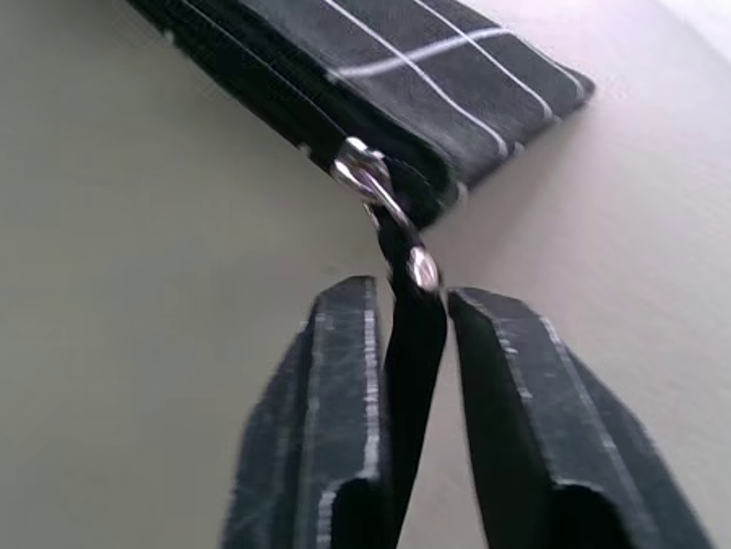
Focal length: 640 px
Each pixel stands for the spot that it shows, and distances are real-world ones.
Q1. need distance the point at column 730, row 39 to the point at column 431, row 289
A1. 0.18 metres

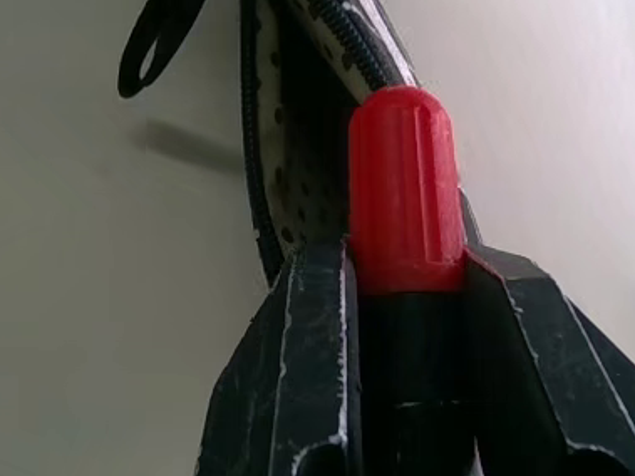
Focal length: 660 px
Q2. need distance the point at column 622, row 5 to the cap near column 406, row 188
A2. 0.29 metres

